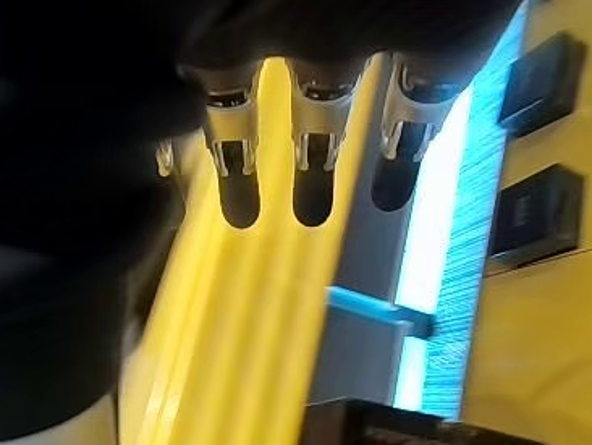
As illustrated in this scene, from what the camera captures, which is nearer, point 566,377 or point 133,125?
point 133,125

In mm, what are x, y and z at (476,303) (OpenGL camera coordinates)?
(263, -119, -710)

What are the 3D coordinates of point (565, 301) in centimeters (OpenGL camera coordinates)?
(32.0, -9.5, -58.2)

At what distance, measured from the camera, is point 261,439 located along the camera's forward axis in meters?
0.227

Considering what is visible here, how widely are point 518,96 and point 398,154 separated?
68.6 centimetres

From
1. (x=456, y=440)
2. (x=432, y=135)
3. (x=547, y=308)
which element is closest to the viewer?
(x=432, y=135)

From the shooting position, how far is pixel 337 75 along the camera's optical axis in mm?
117

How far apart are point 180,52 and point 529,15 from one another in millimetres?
934

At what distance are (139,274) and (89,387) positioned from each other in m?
0.151

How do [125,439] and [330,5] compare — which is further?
[125,439]

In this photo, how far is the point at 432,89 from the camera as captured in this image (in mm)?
112

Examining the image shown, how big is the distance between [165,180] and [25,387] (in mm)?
33

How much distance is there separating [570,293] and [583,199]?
117 millimetres

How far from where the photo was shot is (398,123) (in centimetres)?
12.8

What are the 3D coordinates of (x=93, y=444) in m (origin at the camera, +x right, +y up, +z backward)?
(-0.033, -0.035, -0.073)

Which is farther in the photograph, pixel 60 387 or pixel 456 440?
pixel 456 440

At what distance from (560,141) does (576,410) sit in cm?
35.8

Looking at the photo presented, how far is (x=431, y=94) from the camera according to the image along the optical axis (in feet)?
0.377

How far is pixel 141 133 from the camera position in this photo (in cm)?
5.7

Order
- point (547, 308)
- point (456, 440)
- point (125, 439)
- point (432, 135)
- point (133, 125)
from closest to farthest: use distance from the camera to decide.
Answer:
point (133, 125), point (432, 135), point (125, 439), point (456, 440), point (547, 308)

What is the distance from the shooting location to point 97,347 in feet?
0.217

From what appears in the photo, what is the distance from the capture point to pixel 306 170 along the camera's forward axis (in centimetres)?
14.8

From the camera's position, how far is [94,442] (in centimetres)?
7.4
